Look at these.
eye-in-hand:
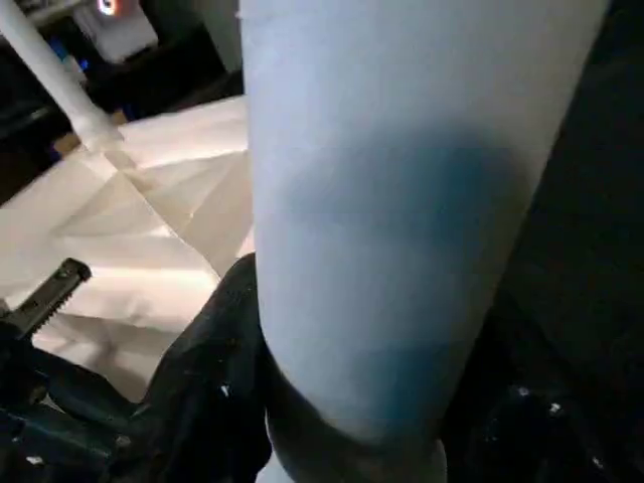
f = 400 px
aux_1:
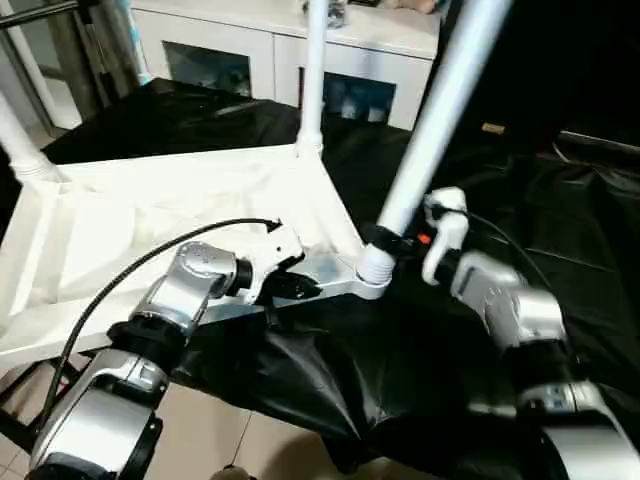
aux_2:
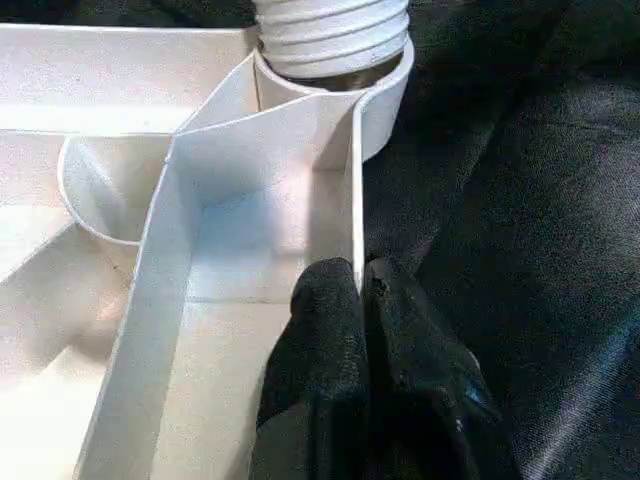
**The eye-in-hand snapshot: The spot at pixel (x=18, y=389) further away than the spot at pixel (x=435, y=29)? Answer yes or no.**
yes

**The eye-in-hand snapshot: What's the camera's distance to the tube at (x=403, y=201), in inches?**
1.9

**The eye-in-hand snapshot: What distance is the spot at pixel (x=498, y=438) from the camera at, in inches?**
2.5

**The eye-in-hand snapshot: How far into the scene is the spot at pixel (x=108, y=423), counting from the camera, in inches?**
7.8

